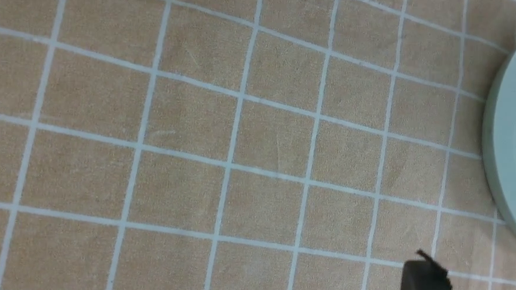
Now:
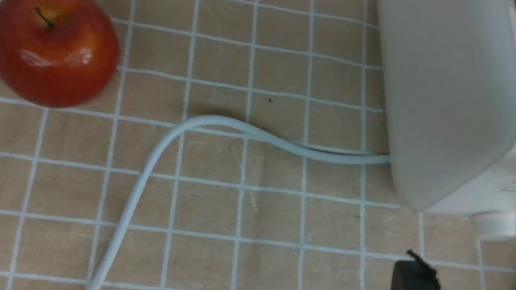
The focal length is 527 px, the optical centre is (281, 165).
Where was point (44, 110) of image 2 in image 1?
out of view
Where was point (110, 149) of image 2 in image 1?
out of view
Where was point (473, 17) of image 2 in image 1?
out of view
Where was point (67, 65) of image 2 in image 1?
out of view
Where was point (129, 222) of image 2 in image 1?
out of view
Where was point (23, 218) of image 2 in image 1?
out of view
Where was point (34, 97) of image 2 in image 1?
out of view
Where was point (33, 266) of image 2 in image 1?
out of view
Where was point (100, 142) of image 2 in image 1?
out of view
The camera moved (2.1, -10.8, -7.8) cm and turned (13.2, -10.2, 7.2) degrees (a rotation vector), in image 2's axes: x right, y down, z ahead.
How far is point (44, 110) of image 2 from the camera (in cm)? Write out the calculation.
Match in image 1: out of view, so can't triangulate
Estimated depth: about 37.9 cm
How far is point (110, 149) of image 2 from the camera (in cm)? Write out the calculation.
Match in image 1: out of view, so can't triangulate
Estimated depth: about 38.2 cm
